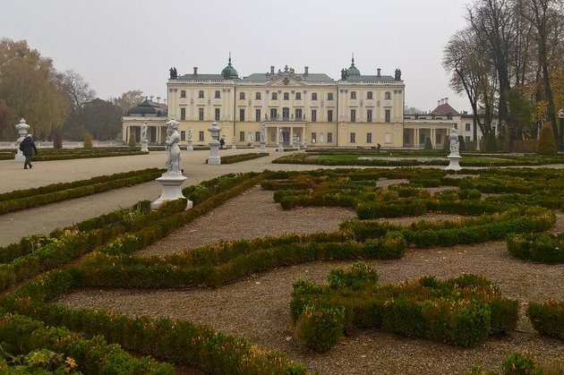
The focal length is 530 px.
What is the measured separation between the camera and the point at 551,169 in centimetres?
1575

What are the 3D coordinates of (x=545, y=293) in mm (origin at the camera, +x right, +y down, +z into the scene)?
(2144, 859, 4273)

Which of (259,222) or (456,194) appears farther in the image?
(456,194)

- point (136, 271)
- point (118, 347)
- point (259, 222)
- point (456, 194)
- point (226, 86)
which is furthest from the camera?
point (226, 86)

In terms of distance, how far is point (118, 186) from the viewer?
12.0 metres

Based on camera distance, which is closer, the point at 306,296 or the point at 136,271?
the point at 306,296

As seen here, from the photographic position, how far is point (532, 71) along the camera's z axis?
35.7 metres

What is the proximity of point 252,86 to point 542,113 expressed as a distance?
43245 mm

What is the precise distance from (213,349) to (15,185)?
35.5 feet

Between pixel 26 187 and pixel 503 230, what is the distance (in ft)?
32.1

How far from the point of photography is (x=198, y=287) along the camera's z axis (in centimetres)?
455

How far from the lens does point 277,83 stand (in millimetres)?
69125

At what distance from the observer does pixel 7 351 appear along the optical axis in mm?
3006

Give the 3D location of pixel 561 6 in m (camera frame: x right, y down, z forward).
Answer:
(15.47, -10.00, 29.06)

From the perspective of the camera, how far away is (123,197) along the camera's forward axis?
10484 millimetres

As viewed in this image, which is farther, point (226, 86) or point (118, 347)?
point (226, 86)

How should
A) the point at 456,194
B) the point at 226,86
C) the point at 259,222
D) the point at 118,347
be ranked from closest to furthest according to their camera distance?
the point at 118,347 < the point at 259,222 < the point at 456,194 < the point at 226,86

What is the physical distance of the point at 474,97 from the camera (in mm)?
39844

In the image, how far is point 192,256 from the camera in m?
4.97

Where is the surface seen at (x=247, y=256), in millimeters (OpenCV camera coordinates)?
(-326, 652, 4973)

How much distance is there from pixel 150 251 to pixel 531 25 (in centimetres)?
3081

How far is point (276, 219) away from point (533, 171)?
33.2 ft

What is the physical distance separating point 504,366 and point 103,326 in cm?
232
